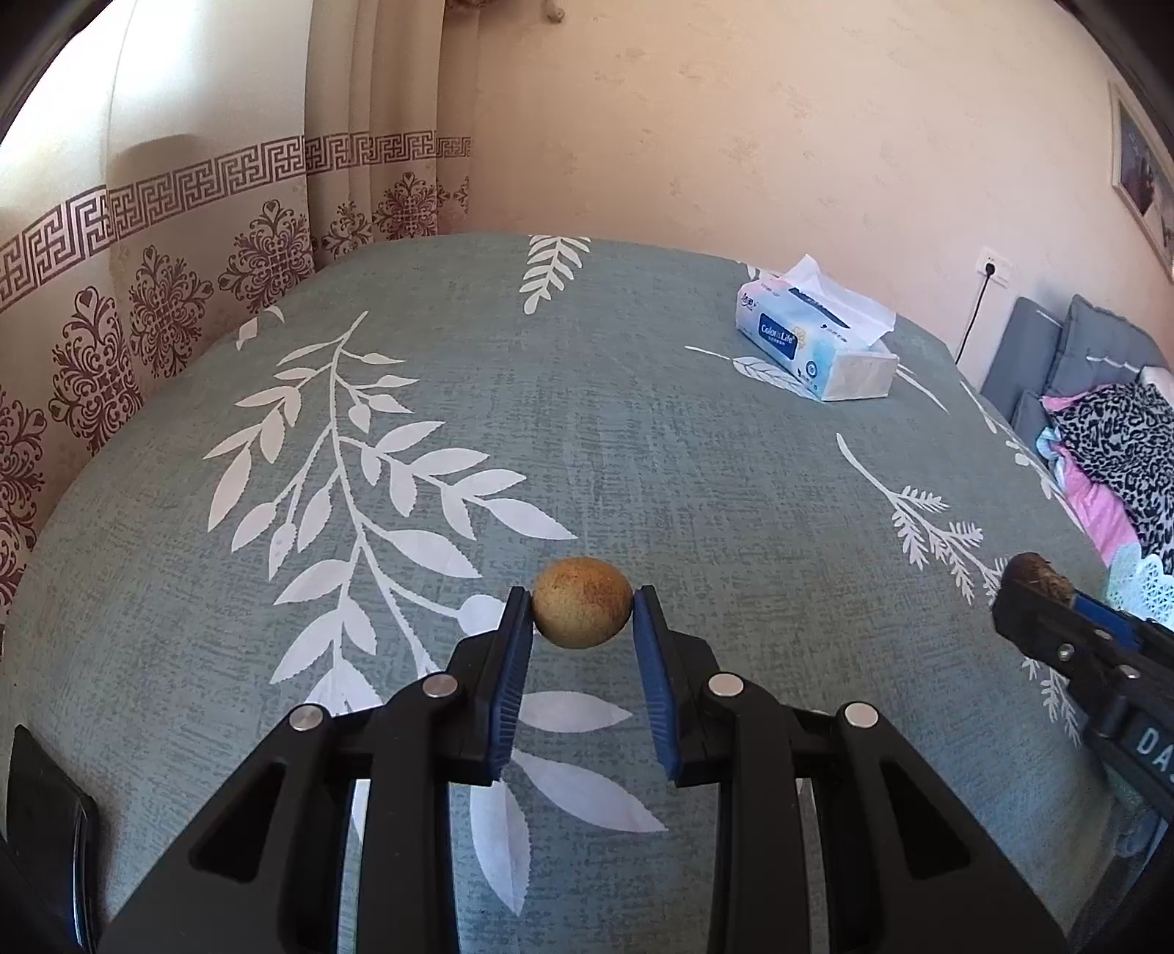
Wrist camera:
The small tan fruit at pixel (580, 594) has a width of 2.7 centimetres.
Of the small tan fruit at pixel (580, 594) and the tissue box at pixel (780, 319), the camera is farther from the tissue box.
